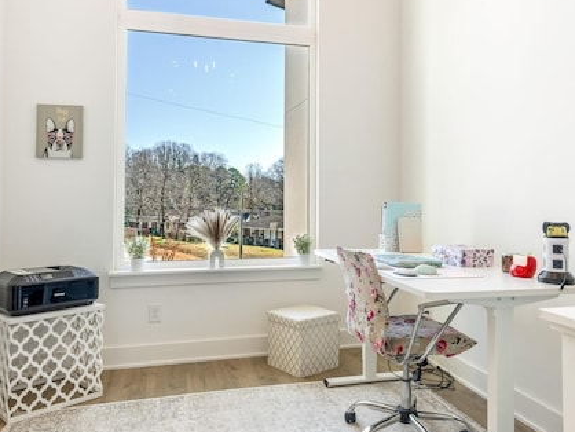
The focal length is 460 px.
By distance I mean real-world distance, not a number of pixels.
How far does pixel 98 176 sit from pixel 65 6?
3.61 feet

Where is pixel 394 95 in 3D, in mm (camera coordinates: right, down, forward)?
(808, -917, 3544)

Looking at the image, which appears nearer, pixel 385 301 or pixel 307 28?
pixel 385 301

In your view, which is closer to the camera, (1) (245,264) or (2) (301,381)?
(2) (301,381)

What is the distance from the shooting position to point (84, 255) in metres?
2.94

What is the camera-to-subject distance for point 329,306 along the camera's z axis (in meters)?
3.45

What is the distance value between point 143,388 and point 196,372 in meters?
0.37

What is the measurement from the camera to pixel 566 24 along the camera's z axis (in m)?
2.12

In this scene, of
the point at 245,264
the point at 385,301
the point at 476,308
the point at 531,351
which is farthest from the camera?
the point at 245,264

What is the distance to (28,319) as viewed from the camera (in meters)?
2.32

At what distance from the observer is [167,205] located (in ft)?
10.6

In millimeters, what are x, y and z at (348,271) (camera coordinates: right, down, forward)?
(266, 243, 2039)

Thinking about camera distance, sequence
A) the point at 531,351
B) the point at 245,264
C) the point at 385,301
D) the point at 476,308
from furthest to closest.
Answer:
the point at 245,264 > the point at 476,308 > the point at 531,351 > the point at 385,301

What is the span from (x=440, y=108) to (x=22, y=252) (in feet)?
9.25

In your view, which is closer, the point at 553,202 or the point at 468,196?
the point at 553,202

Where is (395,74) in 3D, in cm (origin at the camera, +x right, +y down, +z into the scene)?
(82, -108, 354)

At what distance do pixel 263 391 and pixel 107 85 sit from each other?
2.15 metres

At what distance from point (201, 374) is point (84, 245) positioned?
1.11m

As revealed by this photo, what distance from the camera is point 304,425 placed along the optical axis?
7.38 feet

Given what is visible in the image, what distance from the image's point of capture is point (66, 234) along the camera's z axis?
2.91 meters

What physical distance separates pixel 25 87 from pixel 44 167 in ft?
1.68

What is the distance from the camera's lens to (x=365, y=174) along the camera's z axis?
138 inches

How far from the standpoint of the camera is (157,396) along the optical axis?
2.56 m
